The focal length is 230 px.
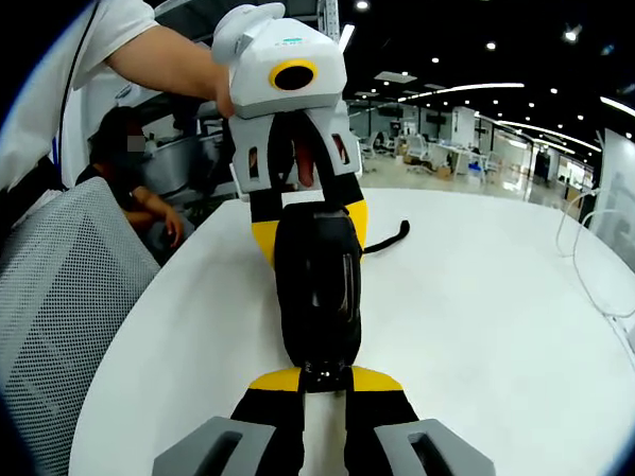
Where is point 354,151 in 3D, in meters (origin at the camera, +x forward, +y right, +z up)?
(0.161, 0.027, 0.067)

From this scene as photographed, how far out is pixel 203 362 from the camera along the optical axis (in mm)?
128

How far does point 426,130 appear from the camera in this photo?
4741mm

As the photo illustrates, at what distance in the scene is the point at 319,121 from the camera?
0.497 feet

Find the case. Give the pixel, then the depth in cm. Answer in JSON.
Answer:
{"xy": [319, 278], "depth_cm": 11.2}

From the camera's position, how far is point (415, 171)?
401.1 centimetres

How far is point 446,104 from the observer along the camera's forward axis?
4.21 m

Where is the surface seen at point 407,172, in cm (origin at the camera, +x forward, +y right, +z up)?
(393.6, 169.4, 128.6)

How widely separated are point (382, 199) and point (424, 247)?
0.615 ft

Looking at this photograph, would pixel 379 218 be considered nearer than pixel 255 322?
No

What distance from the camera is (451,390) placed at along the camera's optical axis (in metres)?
0.10

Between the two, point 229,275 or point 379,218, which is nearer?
point 229,275

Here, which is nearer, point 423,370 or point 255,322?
point 423,370

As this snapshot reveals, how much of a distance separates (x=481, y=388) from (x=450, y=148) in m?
4.74

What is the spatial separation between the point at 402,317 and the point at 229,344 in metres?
0.13

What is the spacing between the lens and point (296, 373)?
0.09 meters

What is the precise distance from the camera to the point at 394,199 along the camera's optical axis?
414mm

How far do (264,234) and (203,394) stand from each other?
0.12m
